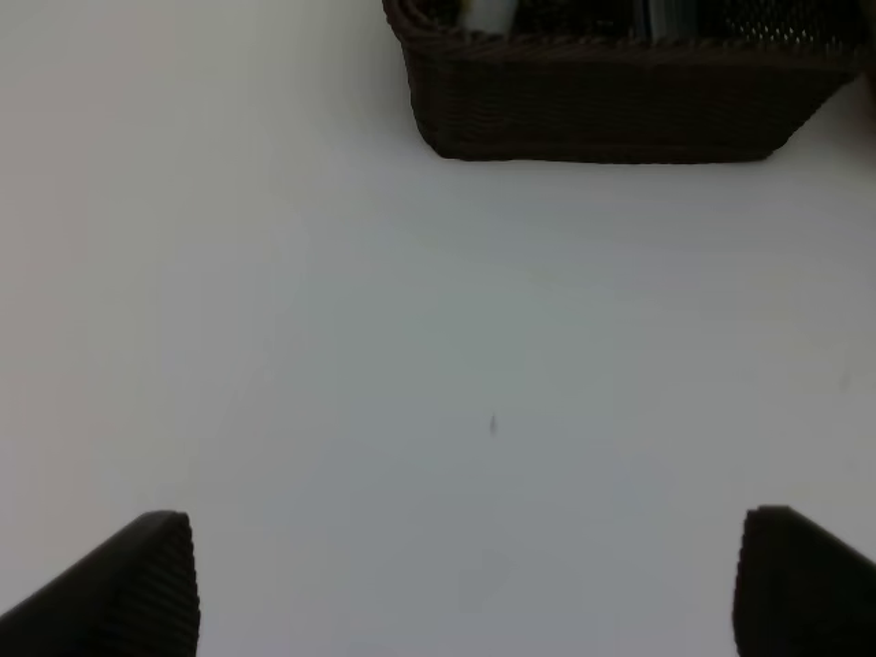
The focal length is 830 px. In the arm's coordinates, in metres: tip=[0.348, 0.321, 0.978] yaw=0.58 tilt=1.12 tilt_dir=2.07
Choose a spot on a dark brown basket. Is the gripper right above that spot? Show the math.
Dark brown basket: pixel (564, 92)
Spot straight below the gripper: below the picture
Error right in the picture ≈ 0.091 m
Error up in the picture ≈ 0.348 m
Picture right, in the arm's axes = (cos(yaw), sin(yaw)) = (cos(0.58), sin(0.58)) = (0.836, 0.548)
Picture up, in the arm's axes = (-sin(yaw), cos(yaw)) = (-0.548, 0.836)
Move = error right · picture right + error up · picture up = 0.091 · (0.836, 0.548) + 0.348 · (-0.548, 0.836) = (-0.115, 0.341) m
Goal = tip + move = (0.348, 0.321) + (-0.115, 0.341) = (0.233, 0.662) m
Distance to move = √((-0.115)² + 0.341²) = 0.360 m
Lined up (within 0.02 m)? 0.360 ≥ 0.02, so no
